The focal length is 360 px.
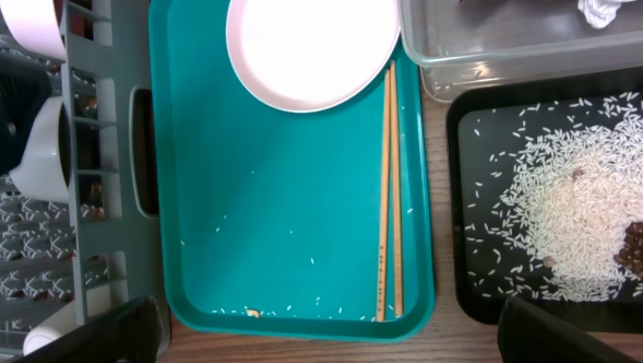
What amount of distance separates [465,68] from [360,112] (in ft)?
0.39

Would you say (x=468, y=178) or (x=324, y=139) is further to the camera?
(x=324, y=139)

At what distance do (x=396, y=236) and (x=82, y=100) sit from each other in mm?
342

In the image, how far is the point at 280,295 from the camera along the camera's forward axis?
0.38m

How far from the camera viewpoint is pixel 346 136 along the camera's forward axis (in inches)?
13.85

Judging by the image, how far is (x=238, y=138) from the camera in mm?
394

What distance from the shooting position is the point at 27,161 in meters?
0.33

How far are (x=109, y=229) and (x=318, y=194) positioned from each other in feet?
0.73

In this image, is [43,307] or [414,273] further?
[43,307]

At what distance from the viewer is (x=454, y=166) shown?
0.32m

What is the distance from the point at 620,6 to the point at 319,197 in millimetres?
291

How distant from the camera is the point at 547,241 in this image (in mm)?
290

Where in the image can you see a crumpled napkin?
(604, 3)

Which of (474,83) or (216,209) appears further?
(216,209)

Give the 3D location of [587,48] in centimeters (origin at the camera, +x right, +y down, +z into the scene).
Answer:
(15.5, -7.7, 20.2)

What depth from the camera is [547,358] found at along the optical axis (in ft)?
0.24

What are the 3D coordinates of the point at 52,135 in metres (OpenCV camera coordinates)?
(-0.249, -0.043, 0.330)

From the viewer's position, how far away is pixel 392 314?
0.33m
